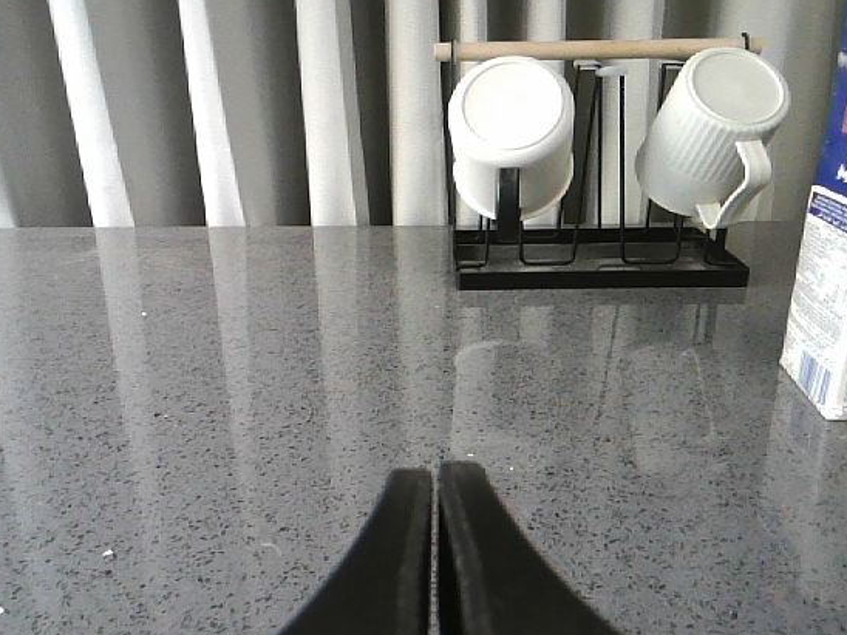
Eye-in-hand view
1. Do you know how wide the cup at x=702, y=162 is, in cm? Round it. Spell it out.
eight centimetres
